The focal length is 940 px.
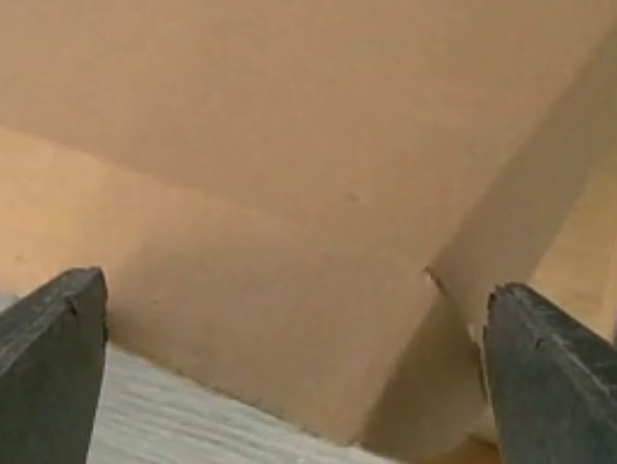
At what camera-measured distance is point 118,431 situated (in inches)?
14.66

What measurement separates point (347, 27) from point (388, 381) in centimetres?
10.7

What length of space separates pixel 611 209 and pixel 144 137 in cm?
13.0

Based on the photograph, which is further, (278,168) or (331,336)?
(278,168)

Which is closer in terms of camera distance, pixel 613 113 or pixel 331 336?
pixel 331 336

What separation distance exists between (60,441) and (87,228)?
48 mm

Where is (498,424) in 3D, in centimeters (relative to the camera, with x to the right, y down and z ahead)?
(2.8, 2.9, 14.1)

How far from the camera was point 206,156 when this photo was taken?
17.5cm

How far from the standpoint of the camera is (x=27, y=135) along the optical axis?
18.6 centimetres

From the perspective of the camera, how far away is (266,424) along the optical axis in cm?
33.5

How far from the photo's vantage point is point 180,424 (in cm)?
35.5

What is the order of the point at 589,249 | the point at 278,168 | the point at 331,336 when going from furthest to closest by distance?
the point at 589,249 → the point at 278,168 → the point at 331,336

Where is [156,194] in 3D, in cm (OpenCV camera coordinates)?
(-2.7, -0.7, 16.6)

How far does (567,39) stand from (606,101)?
1.9cm

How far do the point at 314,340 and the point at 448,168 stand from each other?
45 millimetres

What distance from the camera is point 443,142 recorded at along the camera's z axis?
17.3cm

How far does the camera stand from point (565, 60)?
19.6 centimetres

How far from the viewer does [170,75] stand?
0.665ft

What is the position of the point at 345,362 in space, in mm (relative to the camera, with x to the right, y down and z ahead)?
(5, 19, 137)

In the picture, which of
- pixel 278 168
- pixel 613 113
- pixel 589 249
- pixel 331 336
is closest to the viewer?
pixel 331 336

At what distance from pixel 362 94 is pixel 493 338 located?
0.216 ft

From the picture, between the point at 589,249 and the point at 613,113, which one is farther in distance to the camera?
the point at 589,249

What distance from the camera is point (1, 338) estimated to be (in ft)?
0.374
